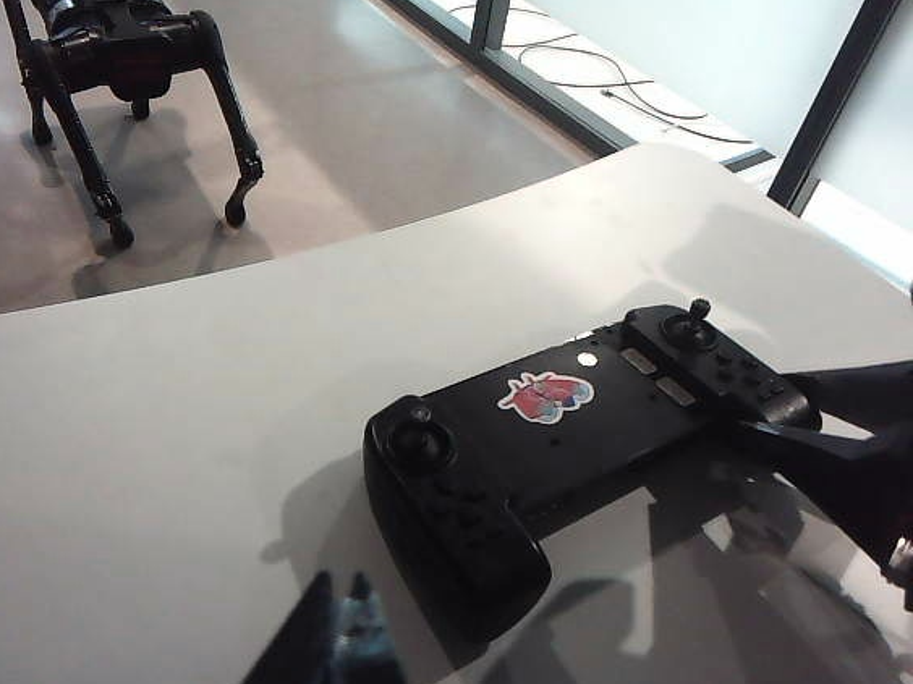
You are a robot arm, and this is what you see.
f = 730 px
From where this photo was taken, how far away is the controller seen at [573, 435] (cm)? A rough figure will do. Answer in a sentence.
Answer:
The controller seen at [573, 435] sits about 36 cm away.
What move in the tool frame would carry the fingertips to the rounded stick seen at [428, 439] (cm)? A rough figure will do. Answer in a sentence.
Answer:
The TCP reaches the rounded stick seen at [428, 439] after a tool-frame translation of 2 cm right, 14 cm down and 20 cm forward.
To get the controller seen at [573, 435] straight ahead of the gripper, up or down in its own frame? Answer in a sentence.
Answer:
To aim directly at the controller seen at [573, 435], the end effector must shift, in its own frame, down.
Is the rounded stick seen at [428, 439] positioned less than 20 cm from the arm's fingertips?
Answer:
No
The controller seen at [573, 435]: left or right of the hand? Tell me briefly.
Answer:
Right, as far as I can tell.
